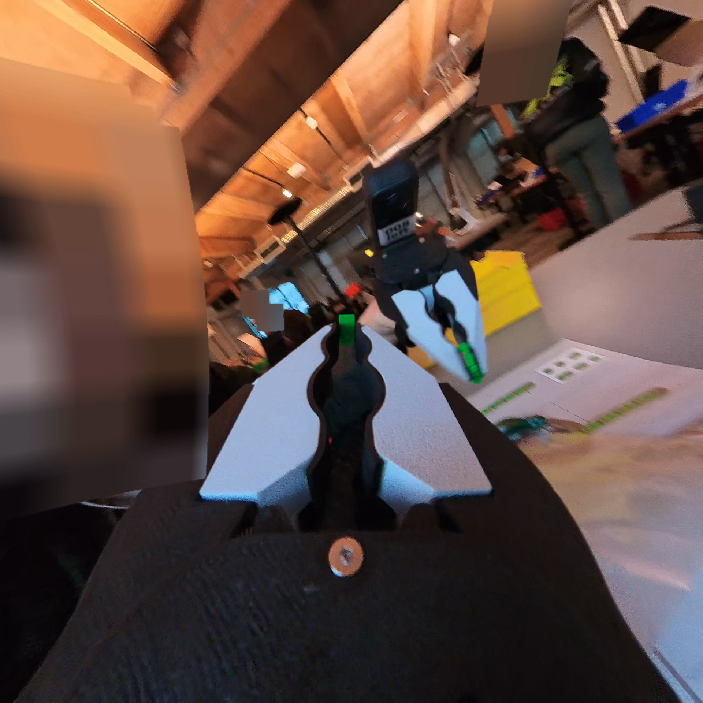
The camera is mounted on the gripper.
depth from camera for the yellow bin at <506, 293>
50.3 cm
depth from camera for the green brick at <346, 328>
14.4 cm
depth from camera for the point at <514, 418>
30.6 cm
